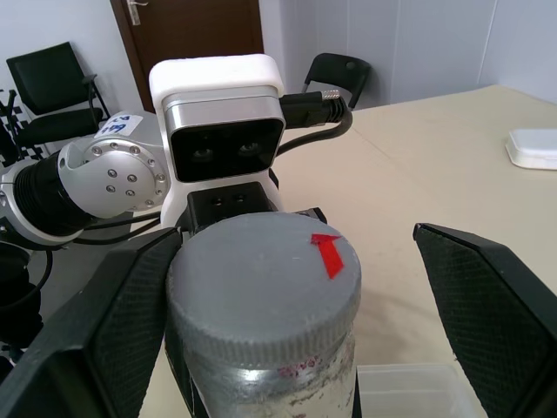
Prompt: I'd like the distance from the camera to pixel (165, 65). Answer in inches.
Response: Around 5.1 inches

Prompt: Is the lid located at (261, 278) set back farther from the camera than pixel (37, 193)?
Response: No

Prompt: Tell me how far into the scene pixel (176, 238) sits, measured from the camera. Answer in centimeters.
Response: Around 9.4 centimeters

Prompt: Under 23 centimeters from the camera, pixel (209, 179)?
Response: Yes

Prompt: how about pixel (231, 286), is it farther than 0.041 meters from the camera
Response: Yes

